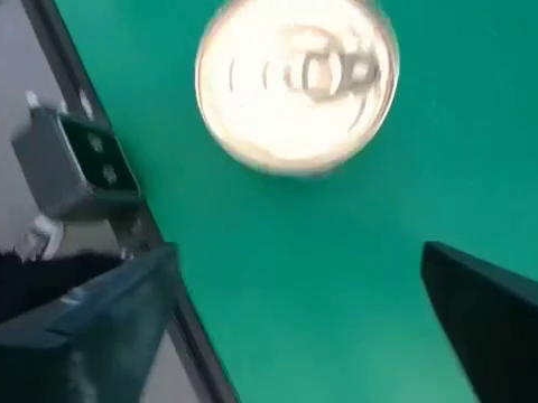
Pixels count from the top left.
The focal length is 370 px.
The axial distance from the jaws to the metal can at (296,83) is 74 mm.
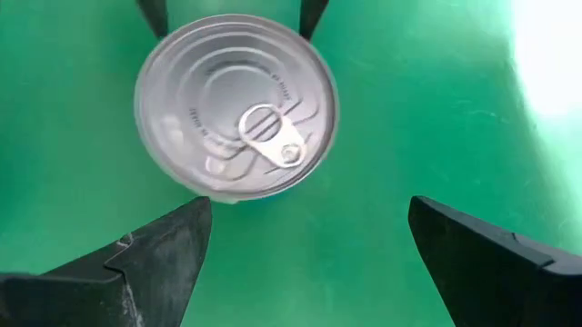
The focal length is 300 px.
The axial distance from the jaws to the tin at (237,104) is 36 mm.
